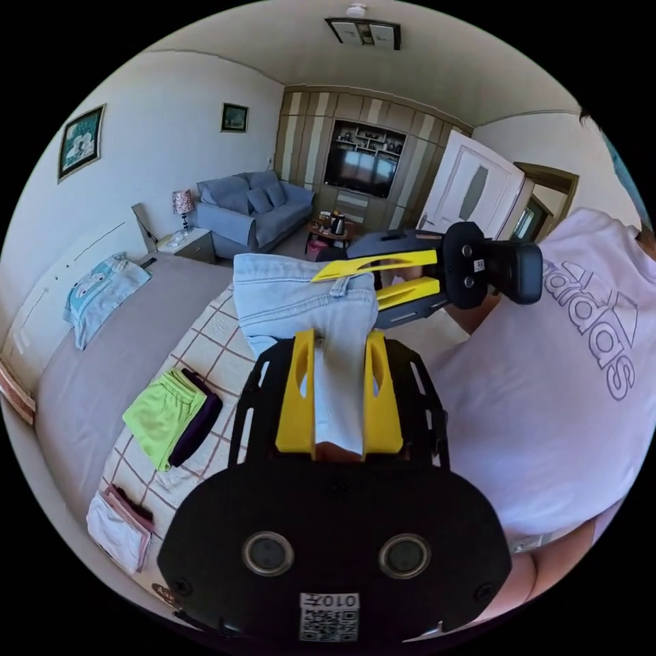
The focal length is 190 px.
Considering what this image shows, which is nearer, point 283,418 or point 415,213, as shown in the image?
point 283,418

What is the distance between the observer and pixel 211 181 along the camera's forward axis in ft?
5.036

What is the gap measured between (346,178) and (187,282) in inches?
126.66

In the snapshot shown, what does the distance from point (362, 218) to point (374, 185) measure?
67.4cm

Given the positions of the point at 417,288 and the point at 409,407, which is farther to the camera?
the point at 417,288

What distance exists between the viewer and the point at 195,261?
121.8 cm

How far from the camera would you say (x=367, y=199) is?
115.59 inches

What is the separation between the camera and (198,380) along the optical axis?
0.642 m

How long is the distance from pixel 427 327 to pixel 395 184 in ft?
8.625

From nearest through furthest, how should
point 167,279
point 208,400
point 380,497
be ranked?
point 380,497 < point 208,400 < point 167,279

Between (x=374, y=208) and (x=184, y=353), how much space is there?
11.997 feet

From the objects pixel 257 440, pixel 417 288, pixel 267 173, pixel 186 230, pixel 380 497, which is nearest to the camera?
pixel 380 497

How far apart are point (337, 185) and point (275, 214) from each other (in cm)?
148.2

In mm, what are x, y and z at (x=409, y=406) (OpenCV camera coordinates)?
(33, 30, 75)

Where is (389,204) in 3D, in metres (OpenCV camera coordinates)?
(1.068, -2.386, 2.934)

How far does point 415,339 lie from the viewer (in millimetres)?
1994

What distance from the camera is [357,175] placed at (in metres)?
2.686

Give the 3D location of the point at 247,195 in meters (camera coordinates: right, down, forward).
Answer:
(-1.127, -1.887, 2.028)

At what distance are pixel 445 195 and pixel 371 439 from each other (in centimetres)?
234.2

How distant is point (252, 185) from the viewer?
82.54 inches

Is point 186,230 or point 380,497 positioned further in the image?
point 186,230

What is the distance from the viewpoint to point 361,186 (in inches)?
110.75

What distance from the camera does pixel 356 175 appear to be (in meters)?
2.678
